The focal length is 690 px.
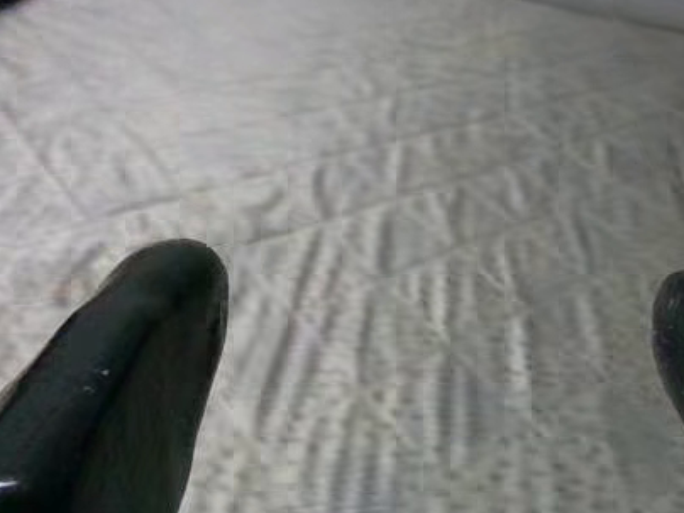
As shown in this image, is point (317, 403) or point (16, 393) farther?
point (317, 403)

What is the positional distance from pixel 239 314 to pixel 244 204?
0.496 feet

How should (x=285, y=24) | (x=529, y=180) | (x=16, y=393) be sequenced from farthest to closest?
(x=285, y=24), (x=529, y=180), (x=16, y=393)

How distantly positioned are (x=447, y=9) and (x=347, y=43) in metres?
0.262

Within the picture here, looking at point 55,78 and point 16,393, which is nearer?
point 16,393

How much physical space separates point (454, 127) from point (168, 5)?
47.4 cm

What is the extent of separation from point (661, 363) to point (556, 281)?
592mm

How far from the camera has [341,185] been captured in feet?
2.433

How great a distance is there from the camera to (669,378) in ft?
0.316

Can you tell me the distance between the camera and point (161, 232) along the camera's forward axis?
652 mm

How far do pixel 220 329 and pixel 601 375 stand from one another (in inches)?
21.42

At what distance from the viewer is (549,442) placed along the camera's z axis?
1.723ft

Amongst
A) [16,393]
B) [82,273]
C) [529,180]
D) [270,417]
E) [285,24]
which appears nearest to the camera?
[16,393]

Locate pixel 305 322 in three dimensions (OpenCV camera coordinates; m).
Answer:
(-0.030, 0.056, 0.589)

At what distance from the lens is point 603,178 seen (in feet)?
2.702

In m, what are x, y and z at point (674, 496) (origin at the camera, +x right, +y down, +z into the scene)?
(0.252, 0.182, 0.502)

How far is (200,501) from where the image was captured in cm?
46.1

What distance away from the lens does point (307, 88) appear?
0.892 meters

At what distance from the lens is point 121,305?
0.264 feet

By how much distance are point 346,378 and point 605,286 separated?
11.65 inches

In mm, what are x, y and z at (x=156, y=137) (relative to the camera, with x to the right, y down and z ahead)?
(-201, -130, 769)

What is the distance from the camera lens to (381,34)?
1050 millimetres

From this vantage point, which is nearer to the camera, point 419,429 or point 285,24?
point 419,429
